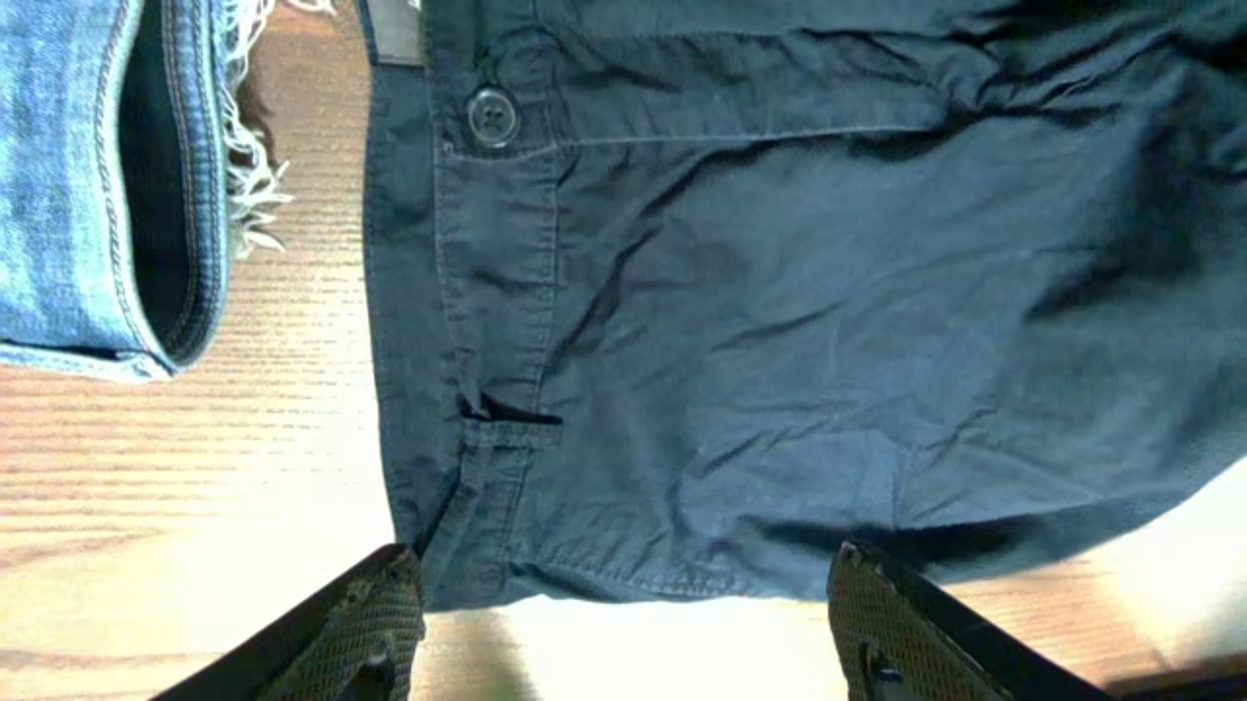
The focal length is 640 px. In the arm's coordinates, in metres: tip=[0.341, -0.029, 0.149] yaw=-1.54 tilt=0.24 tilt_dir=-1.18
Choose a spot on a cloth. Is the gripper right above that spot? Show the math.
Cloth: at (803, 250)
Going straight down, the gripper lands at: (533, 292)
Gap right in the image ≈ 0.106 m
Gap up in the image ≈ 0.012 m
Image right, in the arm's axes = (cos(yaw), sin(yaw)) = (cos(-1.54), sin(-1.54)) = (0.031, -1.000)
Image up, in the arm's axes = (-sin(yaw), cos(yaw)) = (1.000, 0.031)
Move = gap right · image right + gap up · image up = 0.106 · (0.031, -1.000) + 0.012 · (1.000, 0.031) = (0.015, -0.106) m
Target = tip + move = (0.341, -0.029) + (0.015, -0.106) = (0.356, -0.135) m
Distance to move = √(0.015² + (-0.106)²) = 0.107 m
Lined up (within 0.02 m)? 0.107 ≥ 0.02, so no
